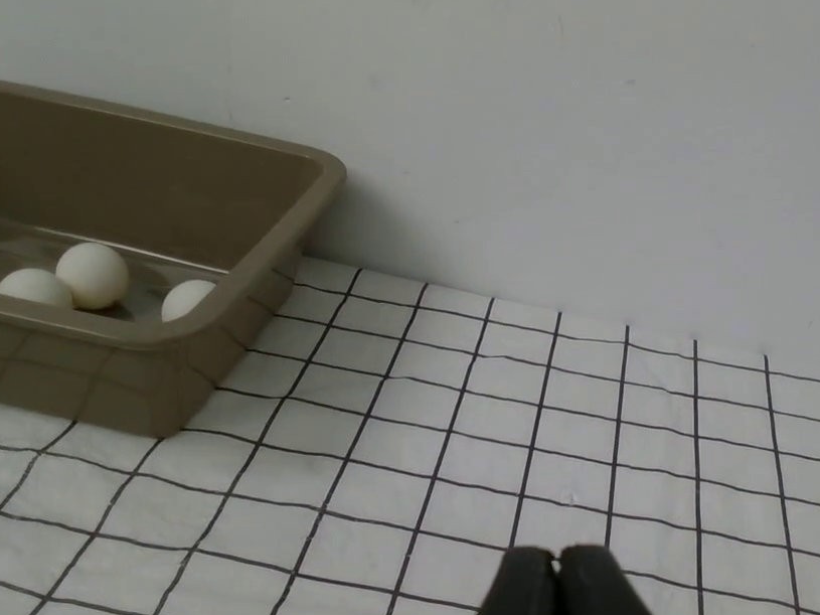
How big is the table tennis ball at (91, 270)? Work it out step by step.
Physical size ≈ 4.0 cm
Edge pixels: (76, 245), (112, 304)
Apparent size = √((112 − 76)² + (304 − 245)²) = 69 px
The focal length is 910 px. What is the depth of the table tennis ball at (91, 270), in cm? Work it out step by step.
Distance = focal length × physical size ÷ apparent size = 910 × 4.0 ÷ 69 = 52.8 cm
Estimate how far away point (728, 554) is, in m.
0.475
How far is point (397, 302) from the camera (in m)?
0.621
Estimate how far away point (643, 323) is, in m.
0.635
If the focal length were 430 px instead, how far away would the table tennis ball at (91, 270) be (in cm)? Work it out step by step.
Distance = focal length × physical size ÷ apparent size = 430 × 4.0 ÷ 69 = 24.9 cm
